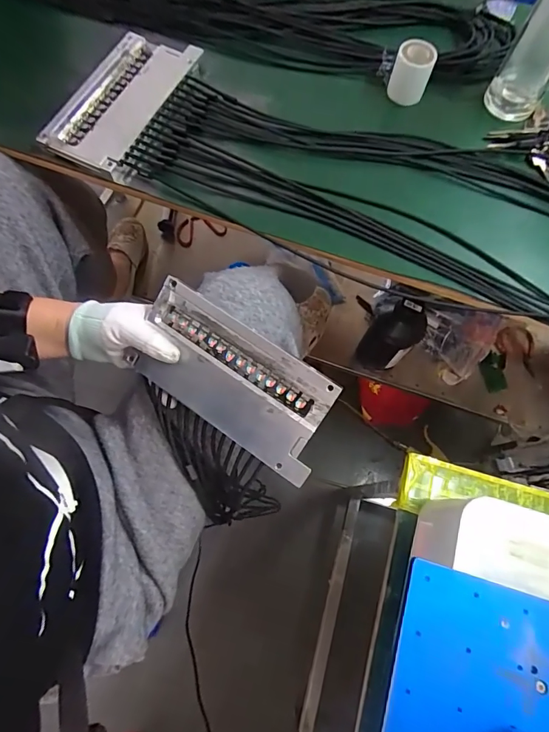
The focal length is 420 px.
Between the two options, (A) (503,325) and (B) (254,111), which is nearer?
(B) (254,111)

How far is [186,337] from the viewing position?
422 mm

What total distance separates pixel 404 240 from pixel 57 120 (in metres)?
0.427

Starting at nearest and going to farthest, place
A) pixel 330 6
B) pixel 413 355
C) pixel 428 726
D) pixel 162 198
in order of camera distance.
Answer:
pixel 428 726 < pixel 162 198 < pixel 330 6 < pixel 413 355

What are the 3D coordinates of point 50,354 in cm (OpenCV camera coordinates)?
(-23.1, -1.2, 42.9)

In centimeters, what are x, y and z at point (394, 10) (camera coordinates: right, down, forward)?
(16.5, -49.0, 57.5)

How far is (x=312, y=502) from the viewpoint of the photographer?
1.112 meters

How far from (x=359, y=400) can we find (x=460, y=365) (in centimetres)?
35.7

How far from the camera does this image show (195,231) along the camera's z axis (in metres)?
0.990

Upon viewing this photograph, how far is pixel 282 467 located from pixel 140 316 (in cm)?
20.7

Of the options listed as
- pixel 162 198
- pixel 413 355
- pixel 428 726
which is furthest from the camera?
pixel 413 355

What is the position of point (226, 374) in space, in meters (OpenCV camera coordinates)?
(-0.047, 0.009, 0.404)

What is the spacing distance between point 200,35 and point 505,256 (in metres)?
0.488

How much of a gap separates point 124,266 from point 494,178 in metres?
0.693

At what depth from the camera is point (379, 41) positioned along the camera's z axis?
558mm

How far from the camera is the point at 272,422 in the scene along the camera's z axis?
393 mm

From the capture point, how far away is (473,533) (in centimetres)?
43.4

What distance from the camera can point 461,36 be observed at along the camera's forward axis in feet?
1.859

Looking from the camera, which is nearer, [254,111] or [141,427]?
[141,427]

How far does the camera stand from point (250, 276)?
0.467 meters

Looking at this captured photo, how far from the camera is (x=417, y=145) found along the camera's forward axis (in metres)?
0.516

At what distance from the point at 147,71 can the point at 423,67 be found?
33.6cm

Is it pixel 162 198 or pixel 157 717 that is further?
pixel 157 717
